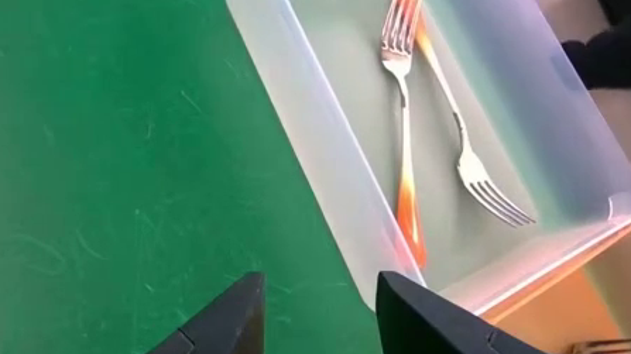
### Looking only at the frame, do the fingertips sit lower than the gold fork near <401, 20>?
Yes

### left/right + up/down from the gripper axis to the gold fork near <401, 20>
Right by 74 millimetres and up by 75 millimetres

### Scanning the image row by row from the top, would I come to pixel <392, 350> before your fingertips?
No

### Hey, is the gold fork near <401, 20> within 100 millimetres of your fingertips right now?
No

